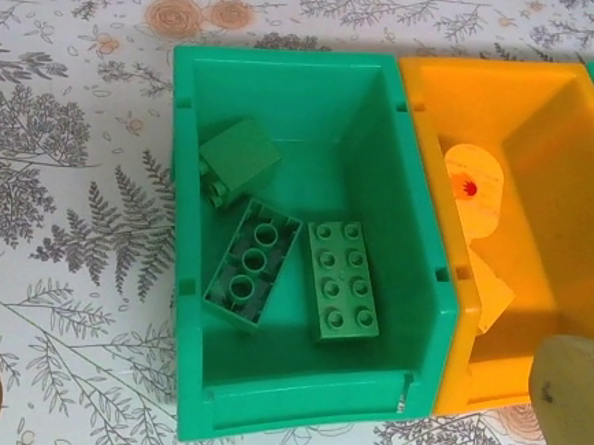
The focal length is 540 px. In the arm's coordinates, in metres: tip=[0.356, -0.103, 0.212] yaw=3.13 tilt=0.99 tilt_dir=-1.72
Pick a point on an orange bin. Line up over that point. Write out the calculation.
Orange bin: at (578, 214)
Going straight down, the gripper lands at: (193, 434)
Error right in the image ~ 0.217 m
Error up in the image ~ 0.114 m
Image right, in the arm's axes = (cos(yaw), sin(yaw)) = (cos(3.13), sin(3.13)) = (-1.000, 0.012)
Image up, in the arm's axes = (-sin(yaw), cos(yaw)) = (-0.012, -1.000)
Move = error right * image right + error up * image up = 0.217 * (-1.000, 0.012) + 0.114 * (-0.012, -1.000) = (-0.218, -0.111) m
Goal = tip + move = (0.356, -0.103) + (-0.218, -0.111) = (0.138, -0.214) m
Distance to move = sqrt((-0.218)**2 + (-0.111)**2) = 0.245 m
Lined up before moving (within 0.02 m)? 0.245 >= 0.02, so no
